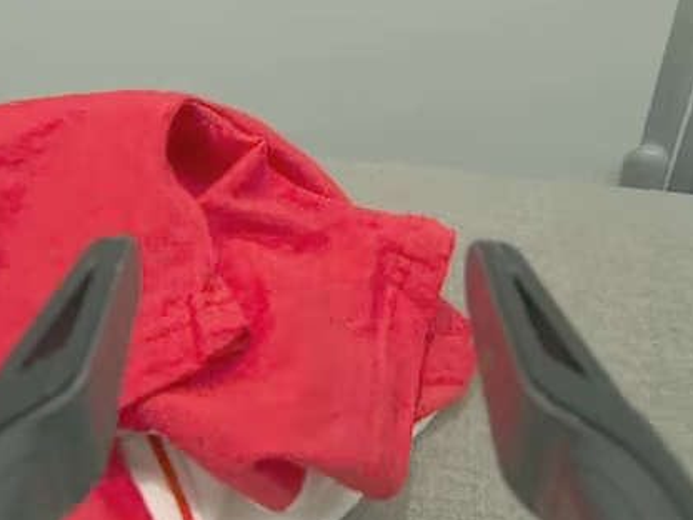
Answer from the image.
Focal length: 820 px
How much deeper does the spot at pixel (62, 49) sit in the image than the spot at pixel (104, 292)?
Around 0.667 meters

Estimate the distance from the camera to the spot at pixel (55, 475).
Around 0.079 meters

how far between the spot at pixel (522, 85) and the spot at pixel (159, 322)
Around 0.585 meters

Is it the spot at pixel (159, 322) or the spot at pixel (477, 222) that's farther from the camera?
The spot at pixel (477, 222)

Distance of the spot at pixel (577, 397) from the lens?
Around 0.083 meters

I want to know how far the spot at pixel (522, 85) is from the camera.
Around 0.738 meters

Calculate the distance from the spot at pixel (477, 222) to the spot at pixel (577, 397).
Around 0.316 meters

